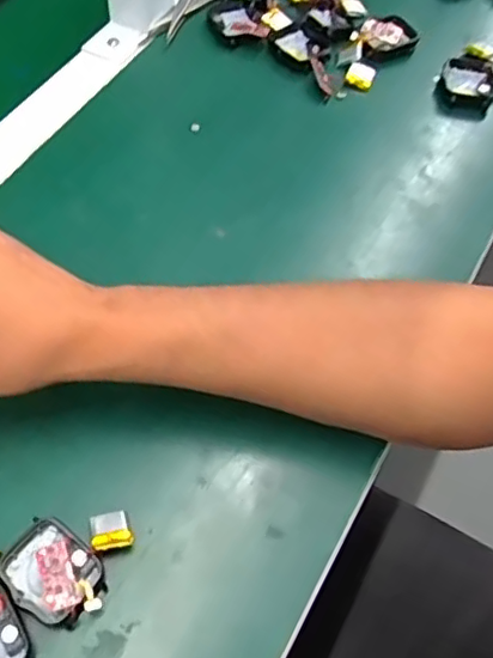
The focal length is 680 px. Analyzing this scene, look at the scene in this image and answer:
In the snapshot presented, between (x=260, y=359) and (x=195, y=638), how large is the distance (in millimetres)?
132

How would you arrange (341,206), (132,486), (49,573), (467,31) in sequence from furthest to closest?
(467,31) → (341,206) → (132,486) → (49,573)

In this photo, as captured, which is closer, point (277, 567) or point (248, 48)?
point (277, 567)

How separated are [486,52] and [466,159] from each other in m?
0.102

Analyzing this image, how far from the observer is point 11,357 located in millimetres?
304

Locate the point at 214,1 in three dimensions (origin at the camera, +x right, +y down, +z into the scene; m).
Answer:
(-0.026, -0.264, 0.550)

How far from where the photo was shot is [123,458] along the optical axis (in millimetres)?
353

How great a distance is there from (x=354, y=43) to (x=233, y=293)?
0.280 meters

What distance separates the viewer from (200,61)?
0.512m

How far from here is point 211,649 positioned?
1.015 ft

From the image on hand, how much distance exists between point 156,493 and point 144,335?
8.5 cm

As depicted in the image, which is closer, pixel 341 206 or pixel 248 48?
pixel 341 206

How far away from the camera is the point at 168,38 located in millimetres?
524

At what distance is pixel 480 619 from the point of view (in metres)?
0.515

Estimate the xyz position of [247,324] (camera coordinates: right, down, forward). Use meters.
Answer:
(0.000, -0.002, 0.329)

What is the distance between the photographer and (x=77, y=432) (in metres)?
0.358

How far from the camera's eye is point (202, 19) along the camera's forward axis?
21.07 inches

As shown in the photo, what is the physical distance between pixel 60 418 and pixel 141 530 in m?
0.075

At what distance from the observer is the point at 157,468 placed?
1.152 feet

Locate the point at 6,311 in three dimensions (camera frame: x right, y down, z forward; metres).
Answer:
(-0.109, -0.008, 0.300)

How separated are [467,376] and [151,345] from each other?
0.495ft

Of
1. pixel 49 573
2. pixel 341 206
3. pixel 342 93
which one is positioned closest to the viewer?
pixel 49 573

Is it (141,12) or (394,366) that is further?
(141,12)
